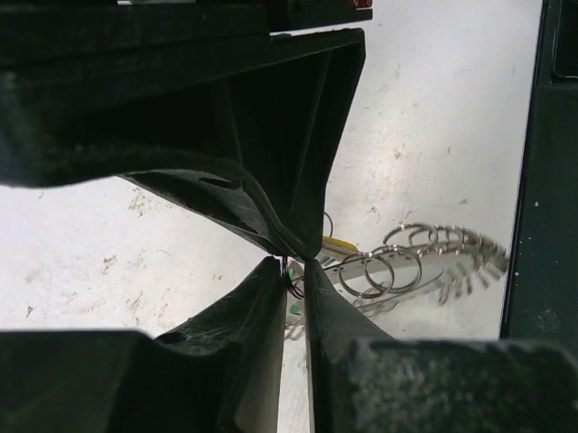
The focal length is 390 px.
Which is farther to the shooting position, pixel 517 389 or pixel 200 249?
pixel 200 249

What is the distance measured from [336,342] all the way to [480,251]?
25.0cm

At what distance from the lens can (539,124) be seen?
309 mm

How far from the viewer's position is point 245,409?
7.7 cm

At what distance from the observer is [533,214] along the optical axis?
0.282 m

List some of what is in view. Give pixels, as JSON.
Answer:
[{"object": "yellow-headed key", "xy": [339, 244]}]

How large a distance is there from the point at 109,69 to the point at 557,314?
0.979 feet

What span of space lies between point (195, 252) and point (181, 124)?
1.032 feet

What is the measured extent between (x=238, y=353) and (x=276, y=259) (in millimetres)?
70

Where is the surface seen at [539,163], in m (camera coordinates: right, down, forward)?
(0.196, -0.041, 0.296)

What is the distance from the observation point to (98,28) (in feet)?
0.137

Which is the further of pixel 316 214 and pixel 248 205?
pixel 316 214

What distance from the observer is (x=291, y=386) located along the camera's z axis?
28.7 cm

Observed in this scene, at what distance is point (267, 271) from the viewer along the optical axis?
0.410 feet

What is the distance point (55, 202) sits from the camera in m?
0.457

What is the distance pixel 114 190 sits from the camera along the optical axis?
0.434 m

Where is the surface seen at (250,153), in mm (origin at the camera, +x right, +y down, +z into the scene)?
(-9, -15, 96)

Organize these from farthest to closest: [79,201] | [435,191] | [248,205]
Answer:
1. [79,201]
2. [435,191]
3. [248,205]
